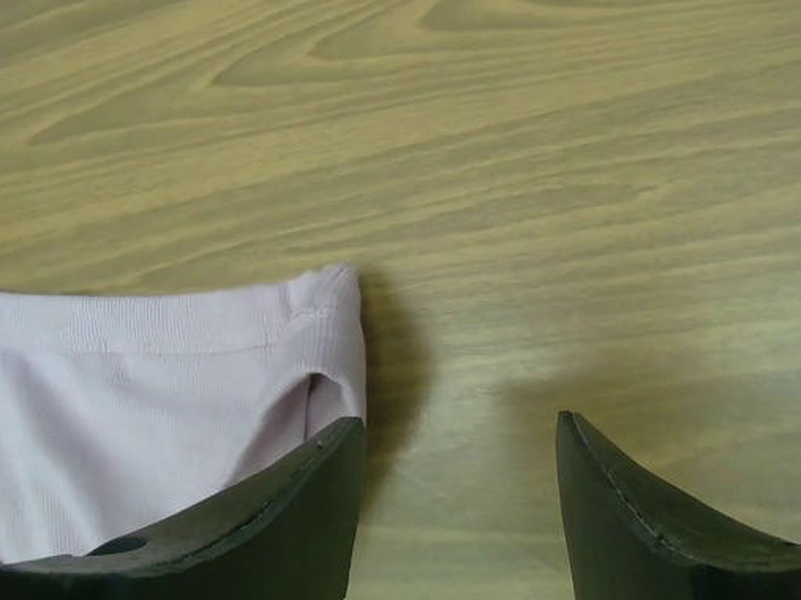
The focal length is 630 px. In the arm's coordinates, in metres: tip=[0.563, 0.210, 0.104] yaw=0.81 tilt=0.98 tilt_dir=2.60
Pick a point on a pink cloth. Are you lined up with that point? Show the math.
Pink cloth: pixel (124, 408)
Going straight down, the gripper lands at: (523, 419)
Offset right in the image ≈ -0.170 m
Offset up in the image ≈ 0.004 m
Image right, in the arm's axes = (cos(yaw), sin(yaw)) = (cos(0.81), sin(0.81)) = (0.689, 0.724)
Image up, in the arm's axes = (-sin(yaw), cos(yaw)) = (-0.724, 0.689)
Move = offset right · image right + offset up · image up = -0.170 · (0.689, 0.724) + 0.004 · (-0.724, 0.689) = (-0.120, -0.120) m
Target = tip + move = (0.563, 0.210) + (-0.120, -0.120) = (0.443, 0.090) m
Length of the move = √((-0.120)² + (-0.120)²) = 0.170 m
Lined up (within 0.02 m)? 0.170 ≥ 0.02, so no
